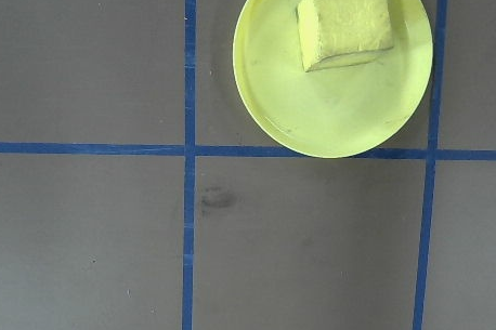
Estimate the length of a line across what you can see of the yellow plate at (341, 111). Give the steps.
True span ≈ 18.3 cm
Edges: (234, 67), (430, 67)
Span in pixels = 430 - 234 = 196 px
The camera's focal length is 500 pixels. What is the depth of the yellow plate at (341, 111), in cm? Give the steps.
Distance = focal length · true span / span in pixels = 500 · 18.3 / 196 = 46.7 cm
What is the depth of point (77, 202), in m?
0.487
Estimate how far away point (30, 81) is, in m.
0.467
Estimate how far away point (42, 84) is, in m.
0.468
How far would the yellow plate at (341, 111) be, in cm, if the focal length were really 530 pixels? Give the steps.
Distance = focal length · true span / span in pixels = 530 · 18.3 / 196 = 49.5 cm
